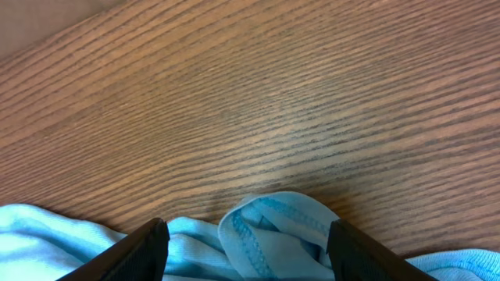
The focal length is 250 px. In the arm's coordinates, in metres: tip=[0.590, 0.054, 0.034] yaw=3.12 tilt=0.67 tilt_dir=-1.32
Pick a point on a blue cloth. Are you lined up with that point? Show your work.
Blue cloth: pixel (264, 245)
Going straight down, the gripper lands at: (261, 222)
Gap right in the image ~ 0.001 m
Gap up in the image ~ -0.011 m
Image right, in the arm's axes = (cos(yaw), sin(yaw)) = (cos(3.12), sin(3.12)) = (-1.000, 0.022)
Image up, in the arm's axes = (-sin(yaw), cos(yaw)) = (-0.022, -1.000)
Move = gap right * image right + gap up * image up = 0.001 * (-1.000, 0.022) + (-0.011) * (-0.022, -1.000) = (-0.001, 0.011) m
Goal = tip + move = (0.590, 0.054) + (-0.001, 0.011) = (0.589, 0.065) m
Length of the move = sqrt((-0.001)**2 + 0.011**2) = 0.011 m
Lined up (within 0.02 m)? 0.011 < 0.02, so yes
